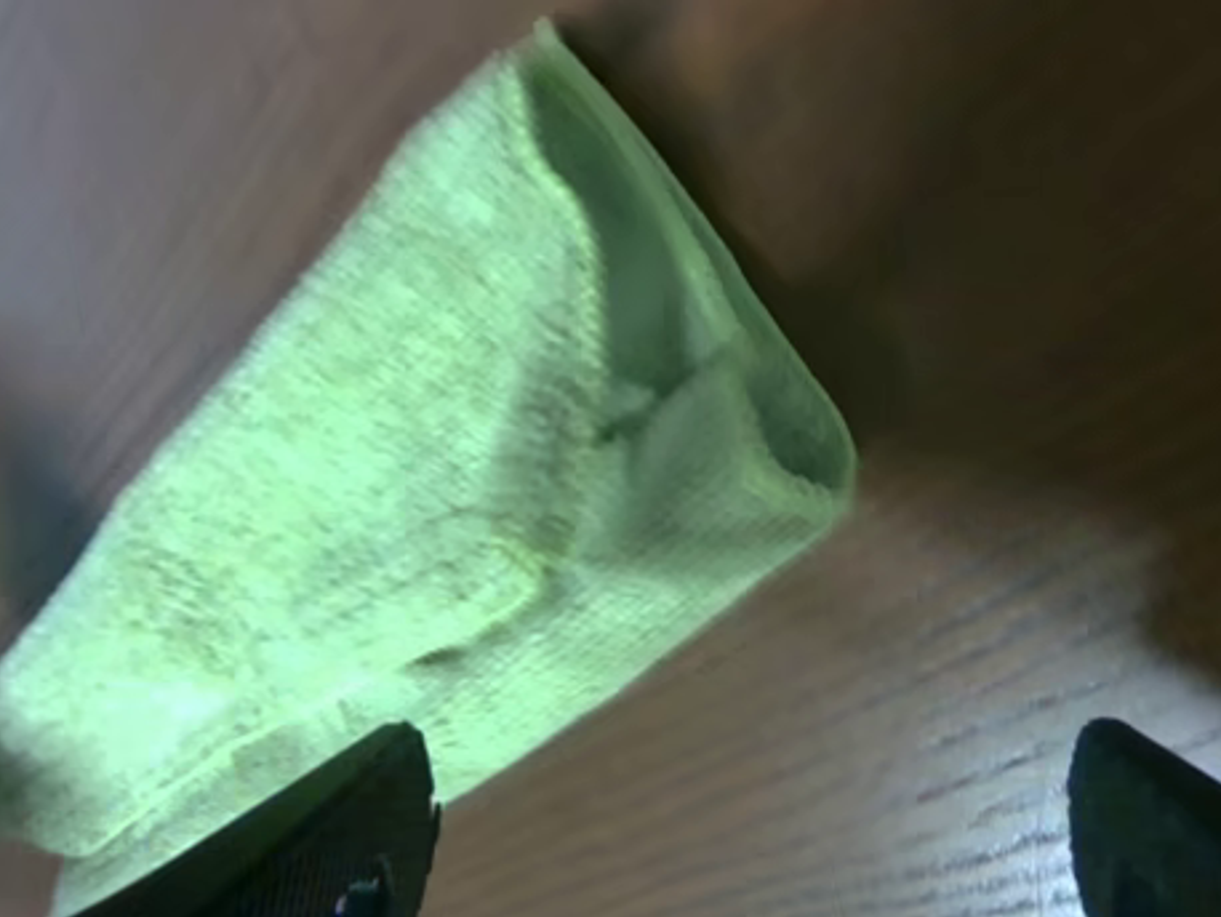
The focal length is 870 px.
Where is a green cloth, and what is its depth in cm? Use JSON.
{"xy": [513, 451], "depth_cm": 14.9}
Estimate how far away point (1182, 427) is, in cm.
10.8
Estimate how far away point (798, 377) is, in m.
0.133
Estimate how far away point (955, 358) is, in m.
0.123
